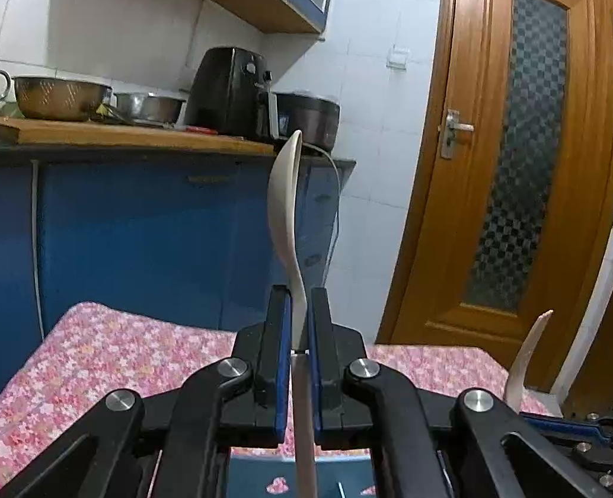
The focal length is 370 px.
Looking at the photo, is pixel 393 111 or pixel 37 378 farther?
pixel 393 111

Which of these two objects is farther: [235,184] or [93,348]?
[235,184]

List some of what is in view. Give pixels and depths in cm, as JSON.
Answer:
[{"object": "beige spoon", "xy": [286, 200], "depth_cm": 11.7}, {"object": "wooden door", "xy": [524, 141], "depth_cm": 116.2}]

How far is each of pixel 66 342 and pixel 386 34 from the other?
150.5 cm

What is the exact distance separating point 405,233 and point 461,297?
0.351 m

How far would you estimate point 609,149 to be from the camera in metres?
1.023

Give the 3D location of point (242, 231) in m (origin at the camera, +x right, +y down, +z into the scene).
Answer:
(-0.152, -0.041, 0.864)

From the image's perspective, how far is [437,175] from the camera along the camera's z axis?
1.297m

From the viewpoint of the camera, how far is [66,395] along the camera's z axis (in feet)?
0.813

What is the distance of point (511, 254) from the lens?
4.179 ft

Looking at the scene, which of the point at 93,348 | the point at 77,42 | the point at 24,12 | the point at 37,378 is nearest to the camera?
the point at 37,378

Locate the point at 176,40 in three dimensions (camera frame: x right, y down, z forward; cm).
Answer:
(-44.9, -70.4, 104.4)

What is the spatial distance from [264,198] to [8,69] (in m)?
0.752

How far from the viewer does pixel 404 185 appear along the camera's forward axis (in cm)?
140.7

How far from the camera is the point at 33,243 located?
1.229 feet

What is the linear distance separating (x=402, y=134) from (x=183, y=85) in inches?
34.02

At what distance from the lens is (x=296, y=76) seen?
1472mm

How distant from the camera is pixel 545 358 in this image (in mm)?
1275
